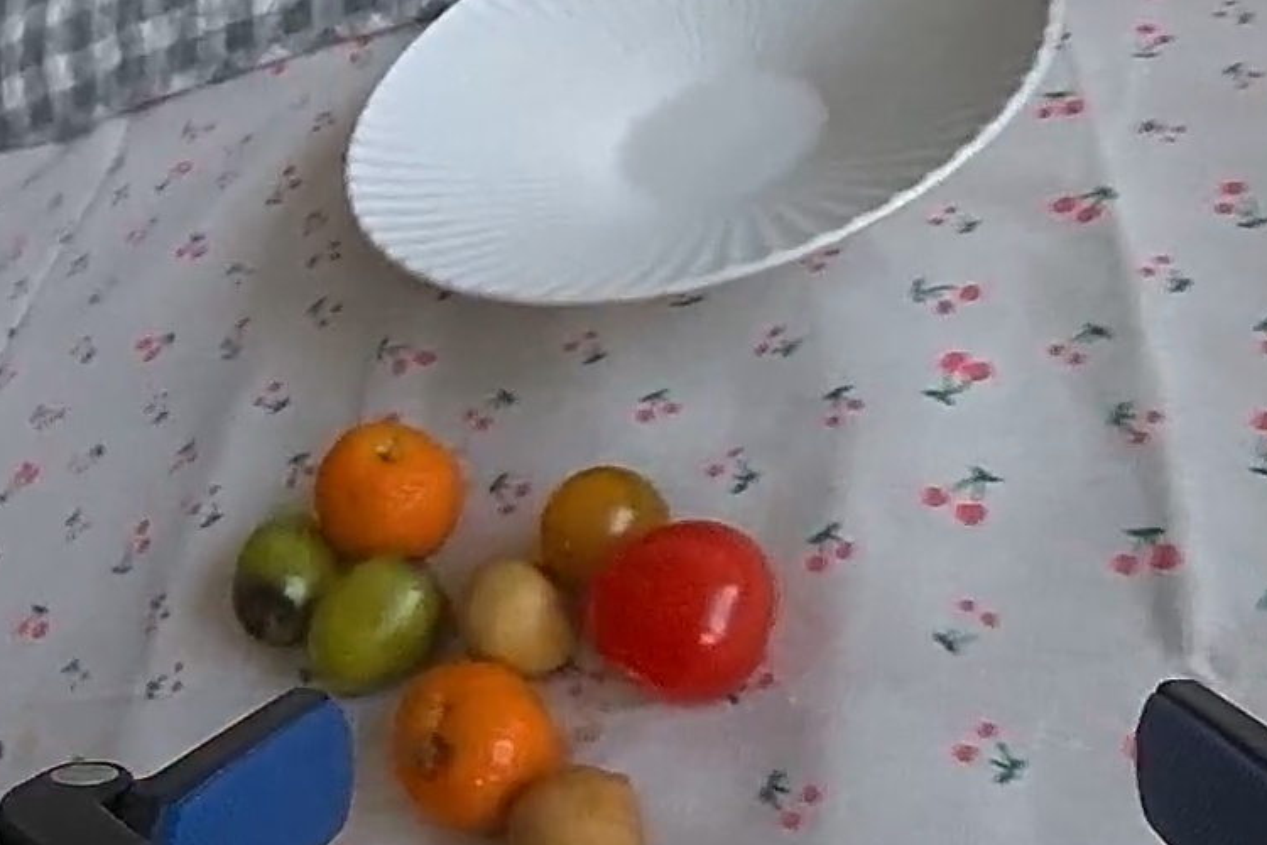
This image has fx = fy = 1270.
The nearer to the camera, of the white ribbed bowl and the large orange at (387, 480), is the large orange.
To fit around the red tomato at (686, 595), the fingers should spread 4 cm.
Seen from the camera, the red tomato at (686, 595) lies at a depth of 25 cm.
